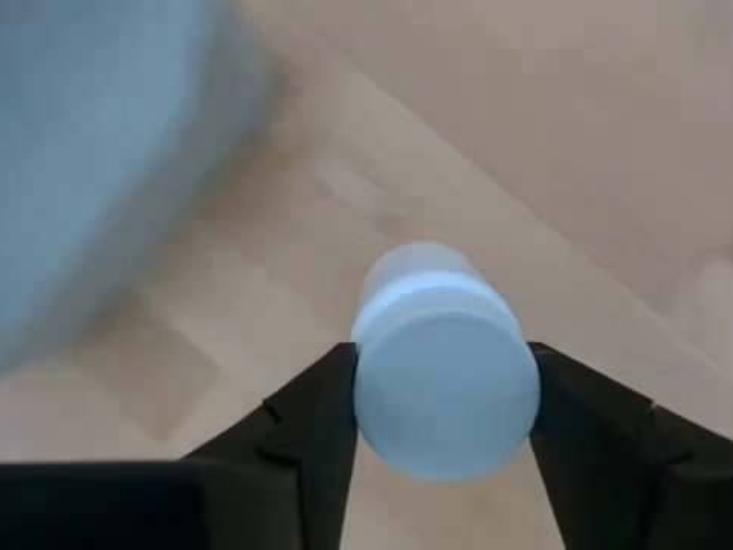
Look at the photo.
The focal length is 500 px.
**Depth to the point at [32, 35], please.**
22.4 centimetres or so.

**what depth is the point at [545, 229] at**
20.1 centimetres, roughly.

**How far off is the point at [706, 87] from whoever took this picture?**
I'd say 19.0 centimetres.

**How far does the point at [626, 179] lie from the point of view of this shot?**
Depth: 19.6 centimetres.

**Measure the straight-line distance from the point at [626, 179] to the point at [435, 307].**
Around 14.7 centimetres.

